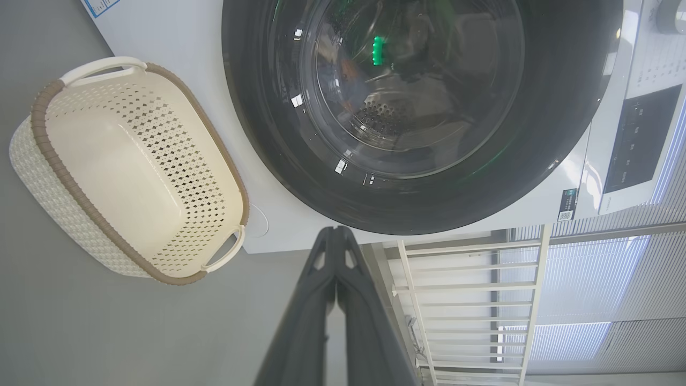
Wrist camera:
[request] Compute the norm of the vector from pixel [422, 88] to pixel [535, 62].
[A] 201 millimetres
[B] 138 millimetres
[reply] [B]
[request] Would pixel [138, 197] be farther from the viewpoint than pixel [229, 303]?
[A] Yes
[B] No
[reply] [B]
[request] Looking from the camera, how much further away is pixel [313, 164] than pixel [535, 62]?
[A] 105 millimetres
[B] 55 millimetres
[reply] [A]
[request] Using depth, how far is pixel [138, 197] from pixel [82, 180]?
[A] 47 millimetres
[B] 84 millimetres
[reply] [B]
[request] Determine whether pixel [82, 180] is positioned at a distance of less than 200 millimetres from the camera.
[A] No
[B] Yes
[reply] [A]
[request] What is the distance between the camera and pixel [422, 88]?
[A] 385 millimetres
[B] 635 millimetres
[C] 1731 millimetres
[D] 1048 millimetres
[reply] [A]
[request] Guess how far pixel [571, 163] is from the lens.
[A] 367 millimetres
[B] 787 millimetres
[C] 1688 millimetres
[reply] [A]
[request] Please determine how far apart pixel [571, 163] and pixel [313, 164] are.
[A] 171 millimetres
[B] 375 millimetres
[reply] [B]
